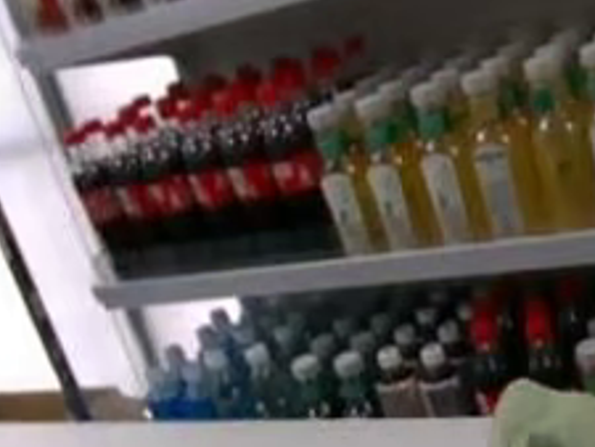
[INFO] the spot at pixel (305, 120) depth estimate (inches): 46.2
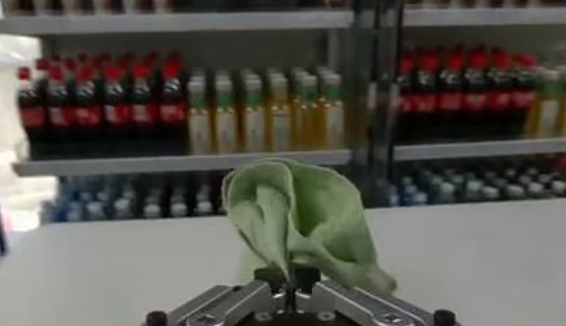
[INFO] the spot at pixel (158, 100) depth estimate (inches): 43.8
